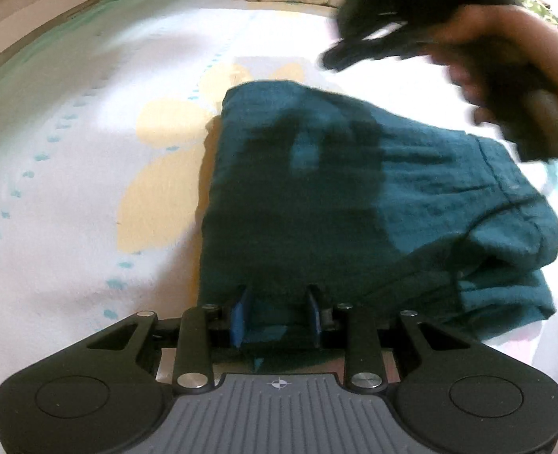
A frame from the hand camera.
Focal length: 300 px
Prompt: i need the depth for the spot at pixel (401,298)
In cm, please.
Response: 14.0 centimeters

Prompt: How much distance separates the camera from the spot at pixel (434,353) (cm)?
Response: 6.6 centimeters

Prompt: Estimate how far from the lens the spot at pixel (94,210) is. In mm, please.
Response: 203 millimeters

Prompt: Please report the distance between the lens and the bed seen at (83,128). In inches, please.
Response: 10.3 inches

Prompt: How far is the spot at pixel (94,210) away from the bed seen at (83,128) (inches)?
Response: 5.2 inches

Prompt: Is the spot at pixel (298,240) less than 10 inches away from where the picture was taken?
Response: Yes

